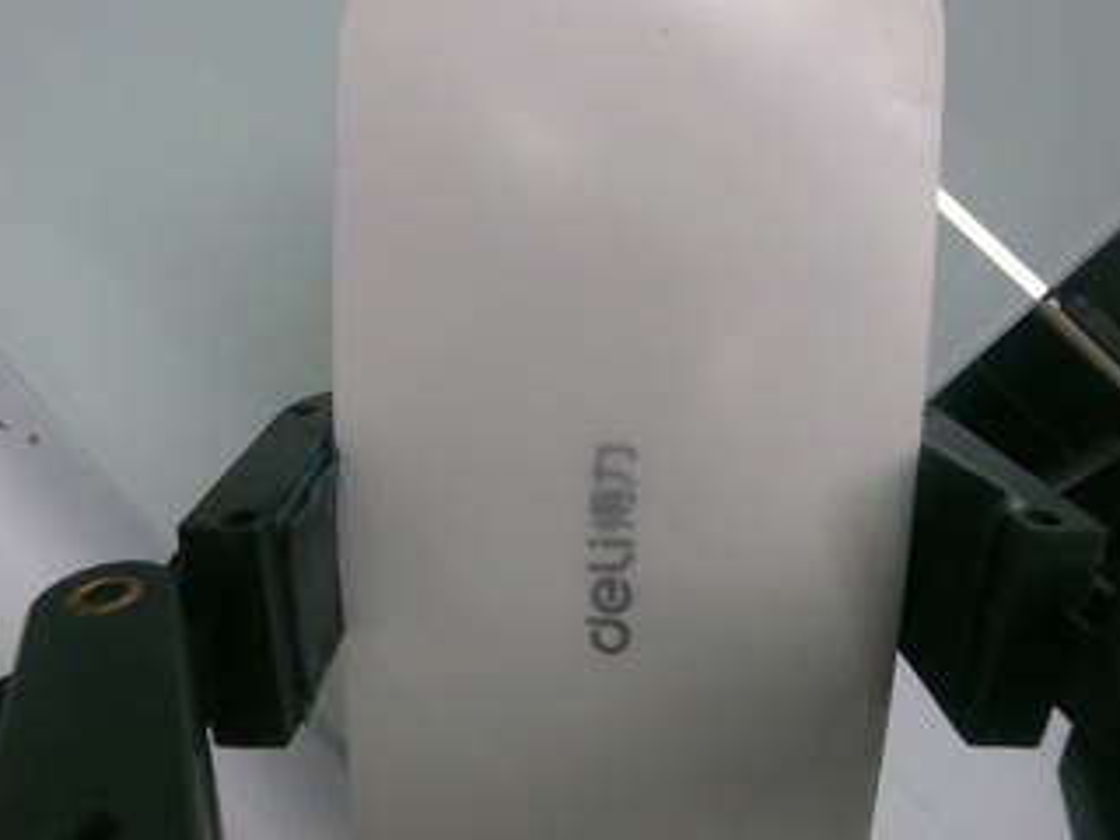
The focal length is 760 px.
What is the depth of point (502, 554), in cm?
8.7
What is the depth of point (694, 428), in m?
0.08
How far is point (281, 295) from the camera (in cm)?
14.5
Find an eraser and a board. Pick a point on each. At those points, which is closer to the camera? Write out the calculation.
Eraser: pixel (624, 435), depth ≈ 8.4 cm
Board: pixel (64, 211), depth ≈ 15.3 cm
Compare the depths: 8.4 < 15.3
Answer: eraser
